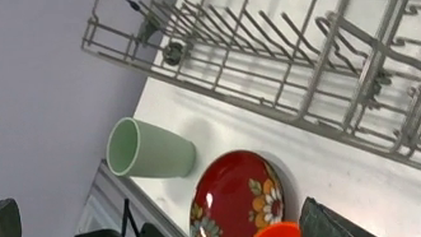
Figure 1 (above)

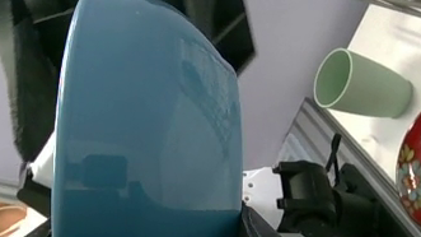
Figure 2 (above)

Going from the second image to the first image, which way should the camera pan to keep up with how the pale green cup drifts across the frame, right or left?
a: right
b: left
b: left

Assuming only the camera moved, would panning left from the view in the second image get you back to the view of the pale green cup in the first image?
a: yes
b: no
b: no

